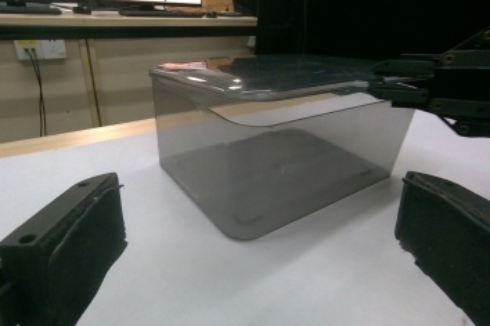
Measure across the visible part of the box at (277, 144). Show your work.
Physical span ≈ 25.4 cm
Endpoints: (159, 156), (405, 132)
Span in pixels = sqrt((405 - 159)^2 + (156 - 132)^2) = 247 px
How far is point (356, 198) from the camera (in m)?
0.299
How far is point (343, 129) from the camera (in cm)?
23.9
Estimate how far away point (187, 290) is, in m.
0.197
